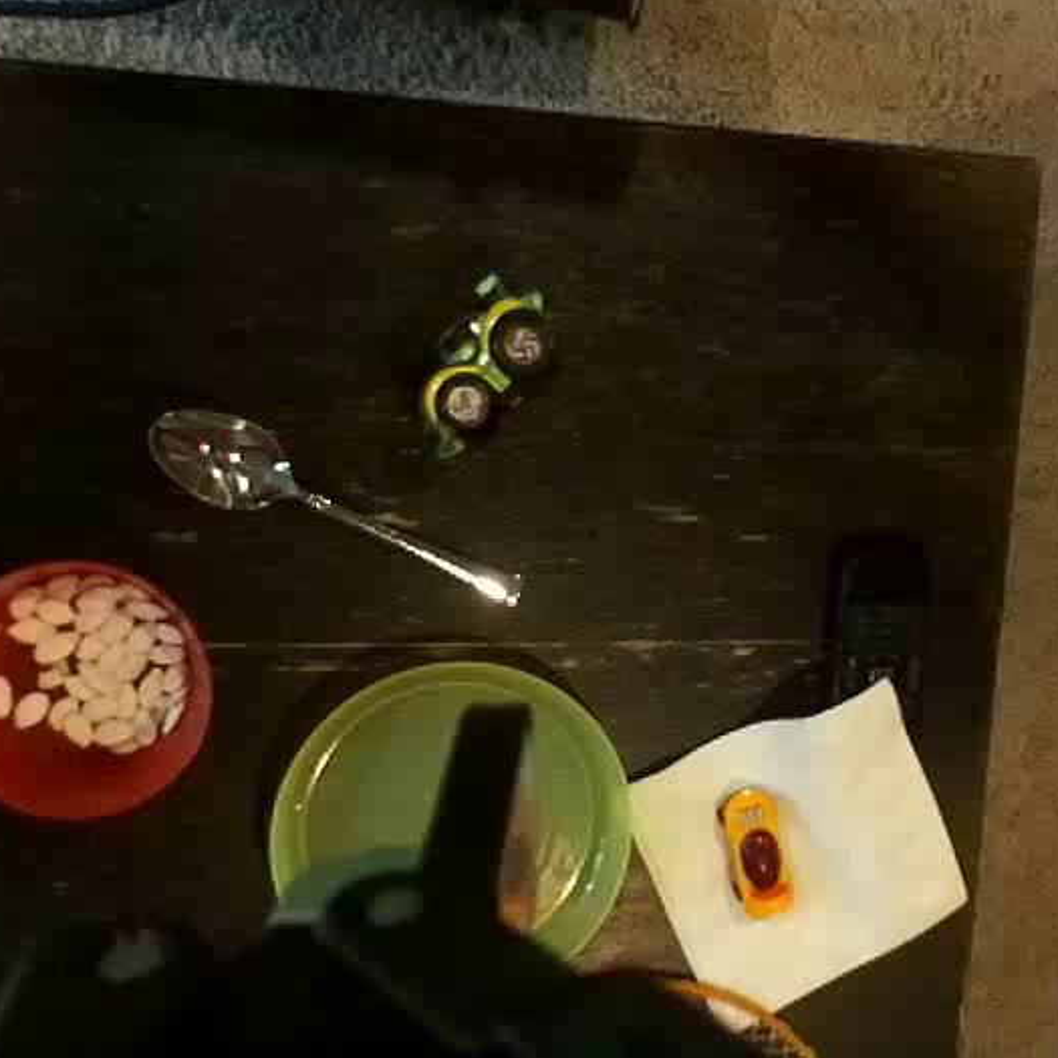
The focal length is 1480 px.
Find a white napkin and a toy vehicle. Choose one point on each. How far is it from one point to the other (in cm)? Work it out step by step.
White napkin: pixel (867, 849), depth: about 82.2 cm
Toy vehicle: pixel (752, 833), depth: about 80.3 cm
Gap in the image plane: about 6.6 cm
Depth gap = 82.2 - 80.3 = 1.9 cm
Distance = sqrt(gap in the image plane^2 + depth gap^2) = sqrt(6.6^2 + 1.9^2) = 6.9 cm
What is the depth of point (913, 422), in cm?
80.0
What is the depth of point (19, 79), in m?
0.665
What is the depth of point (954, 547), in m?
0.819
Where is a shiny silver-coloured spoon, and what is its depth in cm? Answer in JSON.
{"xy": [214, 450], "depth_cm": 70.5}
